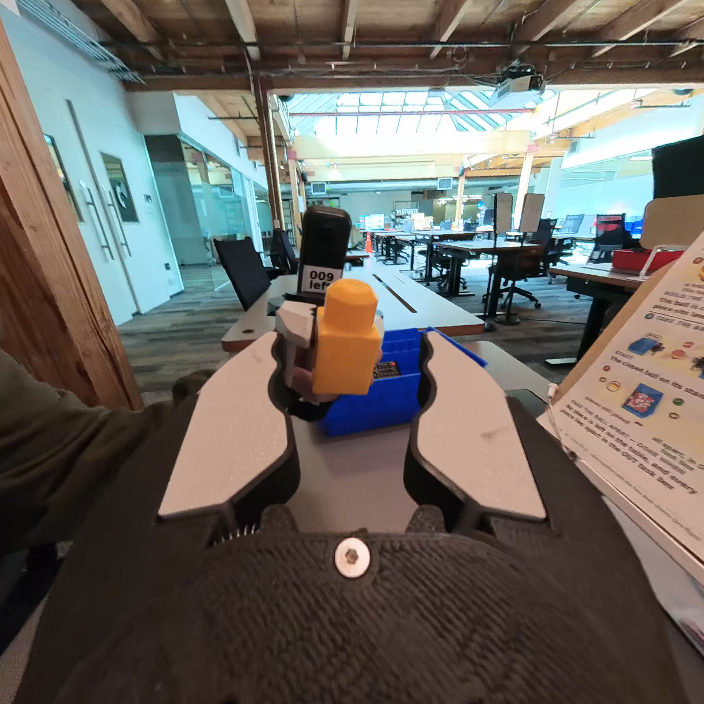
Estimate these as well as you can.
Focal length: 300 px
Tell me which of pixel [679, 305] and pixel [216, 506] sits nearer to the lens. Pixel [216, 506], it seems.
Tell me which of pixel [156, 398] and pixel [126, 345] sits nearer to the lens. Pixel [156, 398], it seems.
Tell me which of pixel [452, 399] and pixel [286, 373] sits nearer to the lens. Pixel [452, 399], it seems.
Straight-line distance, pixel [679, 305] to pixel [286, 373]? approx 36 cm
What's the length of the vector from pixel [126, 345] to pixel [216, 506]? They're about 379 cm apart.
